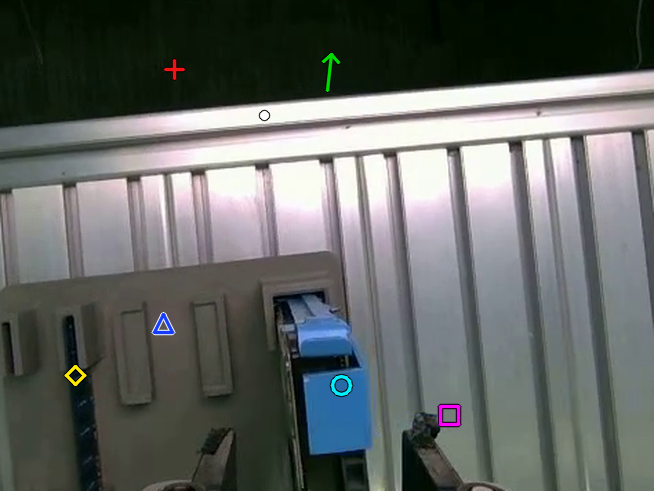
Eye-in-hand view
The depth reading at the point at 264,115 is 32.9 cm.
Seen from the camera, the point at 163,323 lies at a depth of 31.9 cm.
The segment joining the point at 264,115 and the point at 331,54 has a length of 83.9 cm.
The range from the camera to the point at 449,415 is 34.7 cm.
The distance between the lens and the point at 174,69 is 108.1 cm.
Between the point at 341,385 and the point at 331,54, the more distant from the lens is the point at 331,54.
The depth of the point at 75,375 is 29.7 cm.
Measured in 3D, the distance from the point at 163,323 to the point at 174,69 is 89.0 cm.
